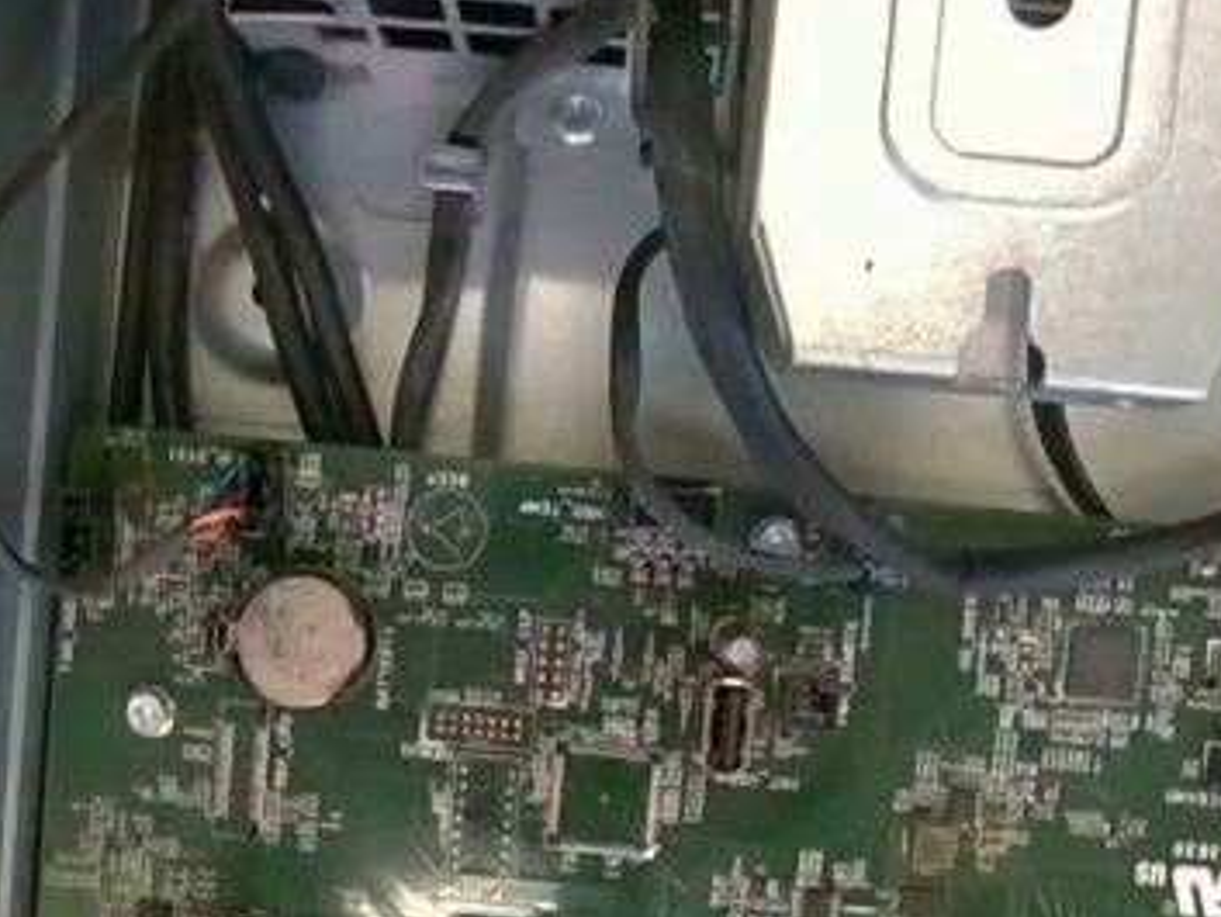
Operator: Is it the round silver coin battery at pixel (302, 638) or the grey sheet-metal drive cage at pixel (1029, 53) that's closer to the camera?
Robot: The grey sheet-metal drive cage, by the look of it.
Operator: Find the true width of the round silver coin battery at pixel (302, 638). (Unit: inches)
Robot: Roughly 0.8 in.
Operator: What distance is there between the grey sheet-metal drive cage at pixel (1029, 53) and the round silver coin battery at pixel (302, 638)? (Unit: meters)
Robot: It comes to 0.129 m.
